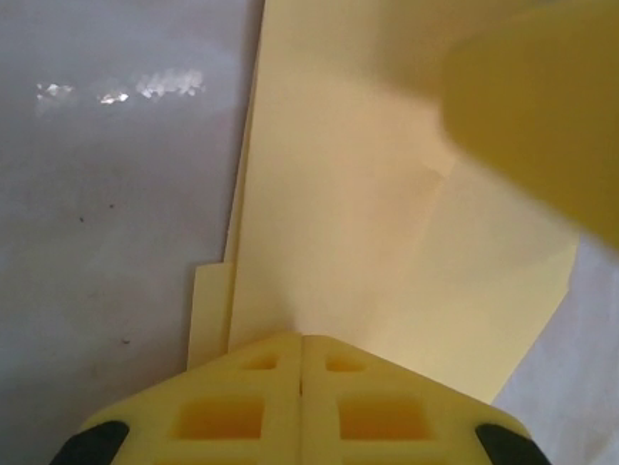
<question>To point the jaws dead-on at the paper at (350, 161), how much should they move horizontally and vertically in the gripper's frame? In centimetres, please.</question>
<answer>right: 1 cm and up: 3 cm</answer>
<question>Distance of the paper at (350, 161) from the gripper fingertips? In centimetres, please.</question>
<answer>approx. 3 cm</answer>
